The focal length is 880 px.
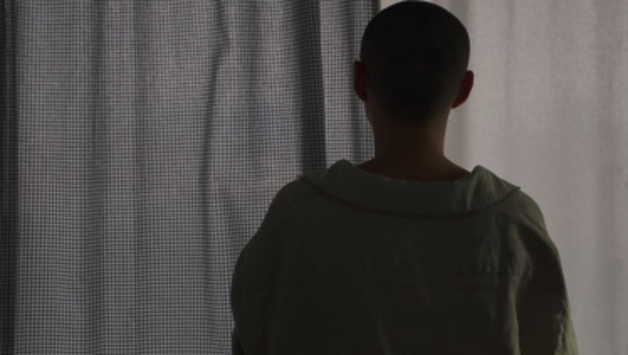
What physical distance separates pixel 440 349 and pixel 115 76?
0.98m

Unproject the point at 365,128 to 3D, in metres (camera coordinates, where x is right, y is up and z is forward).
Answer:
(0.10, 0.09, 1.71)

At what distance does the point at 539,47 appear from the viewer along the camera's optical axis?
5.88 ft

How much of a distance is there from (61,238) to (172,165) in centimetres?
25

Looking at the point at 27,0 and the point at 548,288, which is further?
the point at 27,0

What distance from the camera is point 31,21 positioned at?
1.72m

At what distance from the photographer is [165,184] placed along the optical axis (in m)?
1.74

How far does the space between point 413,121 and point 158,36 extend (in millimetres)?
815

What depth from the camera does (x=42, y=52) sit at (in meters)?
1.73

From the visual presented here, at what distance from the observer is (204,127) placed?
5.68ft

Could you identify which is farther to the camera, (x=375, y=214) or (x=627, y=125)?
(x=627, y=125)

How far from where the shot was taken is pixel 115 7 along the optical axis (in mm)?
1734

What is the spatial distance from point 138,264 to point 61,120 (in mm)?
317

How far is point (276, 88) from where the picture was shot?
5.64 feet

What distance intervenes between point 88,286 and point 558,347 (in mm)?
1002

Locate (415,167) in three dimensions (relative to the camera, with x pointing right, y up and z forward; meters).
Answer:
(0.12, 0.01, 1.07)

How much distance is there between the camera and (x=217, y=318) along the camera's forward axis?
5.68 ft

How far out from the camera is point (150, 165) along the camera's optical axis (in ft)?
5.70

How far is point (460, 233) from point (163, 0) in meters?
0.94

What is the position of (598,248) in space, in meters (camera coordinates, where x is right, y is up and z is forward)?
(0.59, -0.15, 1.79)

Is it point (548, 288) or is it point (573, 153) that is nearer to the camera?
point (548, 288)
